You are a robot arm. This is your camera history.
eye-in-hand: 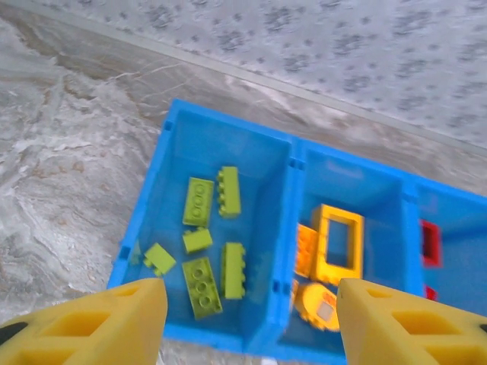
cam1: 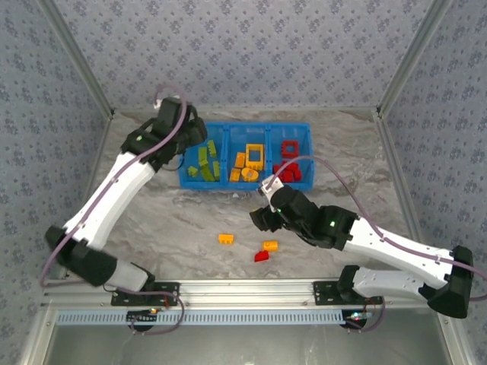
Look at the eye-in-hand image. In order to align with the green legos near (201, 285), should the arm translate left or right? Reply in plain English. It's left for the green legos near (201, 285).
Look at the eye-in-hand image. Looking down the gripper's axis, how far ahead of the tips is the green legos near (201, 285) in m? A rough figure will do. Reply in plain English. That'd be 0.19 m.
